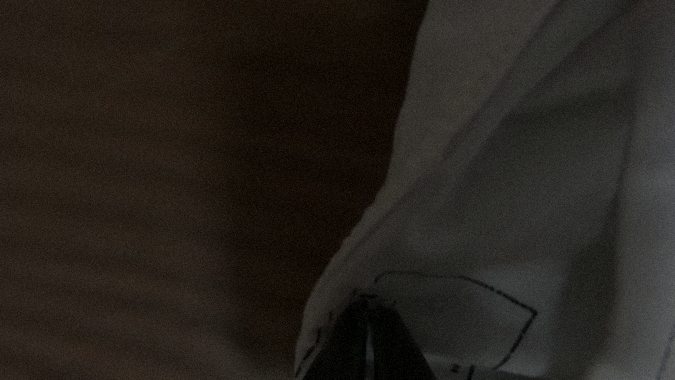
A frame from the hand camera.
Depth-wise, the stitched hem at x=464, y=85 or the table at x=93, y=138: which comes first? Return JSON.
{"answer": "stitched hem"}
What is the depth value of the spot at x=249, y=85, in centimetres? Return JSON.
{"answer_cm": 9.2}
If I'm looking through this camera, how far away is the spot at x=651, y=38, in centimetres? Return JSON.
{"answer_cm": 7.1}
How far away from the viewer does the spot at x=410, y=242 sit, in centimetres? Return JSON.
{"answer_cm": 8.4}
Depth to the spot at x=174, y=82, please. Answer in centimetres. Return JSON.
{"answer_cm": 9.4}
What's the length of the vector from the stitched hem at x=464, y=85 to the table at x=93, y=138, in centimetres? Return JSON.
{"answer_cm": 8.2}
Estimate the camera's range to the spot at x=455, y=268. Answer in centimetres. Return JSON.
{"answer_cm": 8.5}
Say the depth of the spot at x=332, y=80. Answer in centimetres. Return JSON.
{"answer_cm": 9.0}
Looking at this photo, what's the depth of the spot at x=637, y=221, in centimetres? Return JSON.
{"answer_cm": 7.8}
